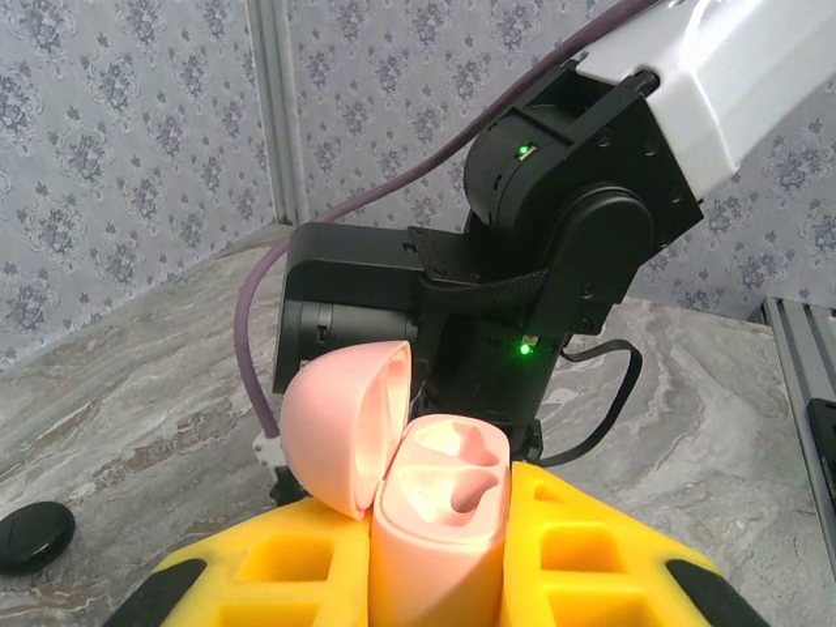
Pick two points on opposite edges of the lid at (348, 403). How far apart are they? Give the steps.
Actual span ≈ 2.5 cm
Edge pixels: (310, 491), (375, 343)
Apparent span = √((375 − 310)² + (491 − 343)²) = 162 px
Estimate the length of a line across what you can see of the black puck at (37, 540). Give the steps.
Actual span ≈ 4.4 cm
Edge pixels: (37, 503), (37, 571)
Apparent span = 571 − 503 = 68 px
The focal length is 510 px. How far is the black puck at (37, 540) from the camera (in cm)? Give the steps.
Distance from the camera = focal length × actual span / apparent span = 510 × 4.4 / 68 = 33.0 cm
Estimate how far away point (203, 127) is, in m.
0.692
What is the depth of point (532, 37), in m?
0.638
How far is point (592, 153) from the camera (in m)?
0.161
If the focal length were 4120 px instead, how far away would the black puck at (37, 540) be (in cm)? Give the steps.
Distance from the camera = focal length × actual span / apparent span = 4120 × 4.4 / 68 = 266.6 cm
